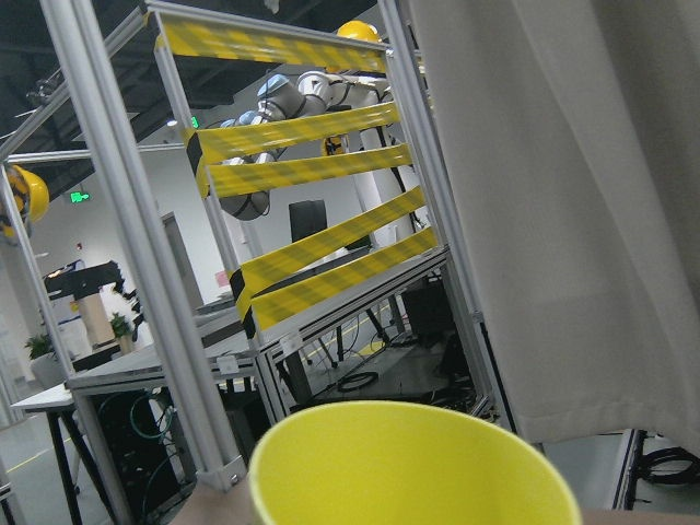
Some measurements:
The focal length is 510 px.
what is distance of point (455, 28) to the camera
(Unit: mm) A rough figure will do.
854 millimetres.
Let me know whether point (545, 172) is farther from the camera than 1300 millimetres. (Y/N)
N.
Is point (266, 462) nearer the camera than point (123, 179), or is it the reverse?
Point (266, 462).
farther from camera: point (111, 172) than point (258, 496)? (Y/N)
Y.
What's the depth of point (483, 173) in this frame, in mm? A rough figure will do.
875 millimetres.
